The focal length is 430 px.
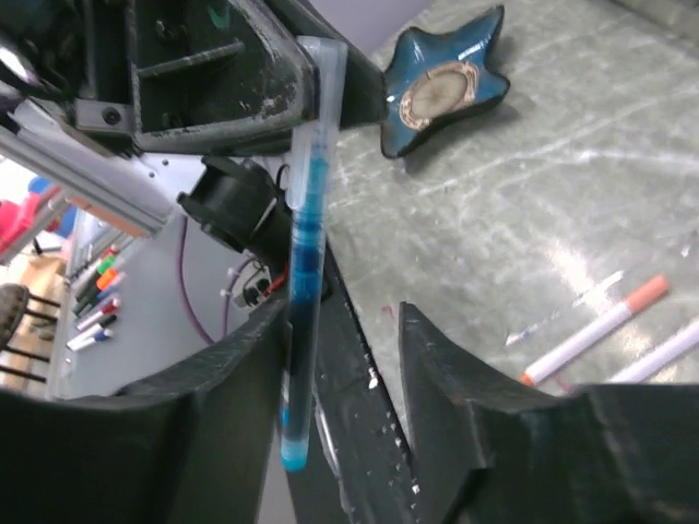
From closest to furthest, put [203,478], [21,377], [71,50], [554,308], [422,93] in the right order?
[203,478], [71,50], [554,308], [422,93], [21,377]

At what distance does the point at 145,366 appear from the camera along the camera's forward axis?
604 mm

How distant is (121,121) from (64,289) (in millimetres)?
905

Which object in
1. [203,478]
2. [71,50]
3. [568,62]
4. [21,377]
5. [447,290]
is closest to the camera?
[203,478]

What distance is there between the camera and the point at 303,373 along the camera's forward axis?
0.460 feet

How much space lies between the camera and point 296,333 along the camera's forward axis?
0.444 feet

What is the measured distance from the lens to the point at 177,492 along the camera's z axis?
6.6 centimetres

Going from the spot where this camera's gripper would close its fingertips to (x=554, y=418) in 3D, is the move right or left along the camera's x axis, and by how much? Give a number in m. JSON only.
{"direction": "right", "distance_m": 0.024}

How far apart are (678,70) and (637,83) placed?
3.1 centimetres

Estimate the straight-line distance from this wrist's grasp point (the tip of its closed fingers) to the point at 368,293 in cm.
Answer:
30.2

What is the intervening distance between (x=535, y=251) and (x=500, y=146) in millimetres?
132

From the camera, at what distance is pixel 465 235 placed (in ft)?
1.371

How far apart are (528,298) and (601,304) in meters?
0.054

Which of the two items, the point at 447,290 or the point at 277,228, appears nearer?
the point at 447,290

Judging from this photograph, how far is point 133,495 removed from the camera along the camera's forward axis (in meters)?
0.056

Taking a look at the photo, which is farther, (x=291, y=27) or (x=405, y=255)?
(x=405, y=255)

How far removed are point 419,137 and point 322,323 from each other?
9.09 inches

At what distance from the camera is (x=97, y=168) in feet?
2.231

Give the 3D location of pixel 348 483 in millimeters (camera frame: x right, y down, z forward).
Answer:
(-7, 189, 363)

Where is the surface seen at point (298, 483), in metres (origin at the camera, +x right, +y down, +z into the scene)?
(-0.054, 0.202, 0.387)

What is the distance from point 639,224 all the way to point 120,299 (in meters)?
0.750

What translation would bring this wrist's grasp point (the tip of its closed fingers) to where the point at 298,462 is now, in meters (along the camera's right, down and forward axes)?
(-0.016, 0.053, 0.003)

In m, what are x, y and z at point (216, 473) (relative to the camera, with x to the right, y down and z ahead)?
(-0.026, 0.039, 0.078)

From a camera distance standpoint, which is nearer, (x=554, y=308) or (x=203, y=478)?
(x=203, y=478)

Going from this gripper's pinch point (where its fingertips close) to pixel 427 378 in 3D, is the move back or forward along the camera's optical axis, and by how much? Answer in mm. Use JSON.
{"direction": "back", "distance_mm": 58}

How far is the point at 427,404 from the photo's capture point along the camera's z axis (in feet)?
0.303

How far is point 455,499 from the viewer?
0.072 meters
